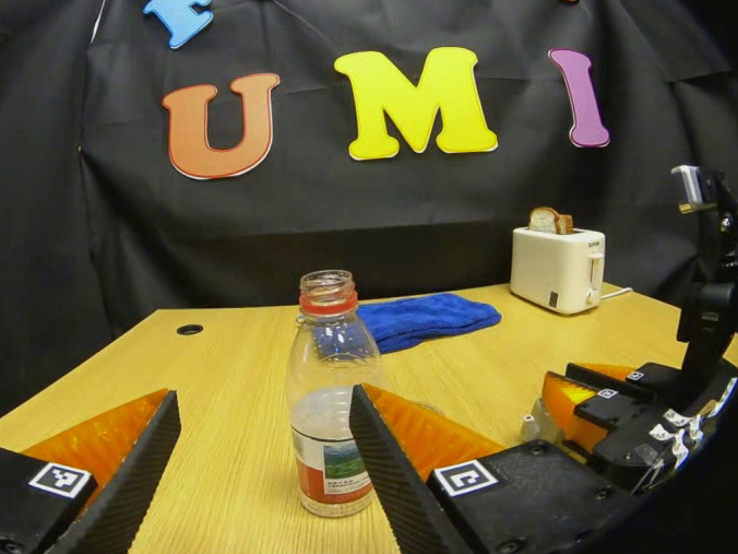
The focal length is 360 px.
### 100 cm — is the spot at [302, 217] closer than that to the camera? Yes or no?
yes

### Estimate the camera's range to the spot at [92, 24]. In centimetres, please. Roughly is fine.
48 cm

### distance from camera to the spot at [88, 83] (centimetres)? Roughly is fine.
53 cm

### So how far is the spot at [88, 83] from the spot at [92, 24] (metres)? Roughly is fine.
0.26 m

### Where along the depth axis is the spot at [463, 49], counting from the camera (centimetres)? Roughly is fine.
64 cm

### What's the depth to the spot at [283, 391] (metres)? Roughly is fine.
0.40 m

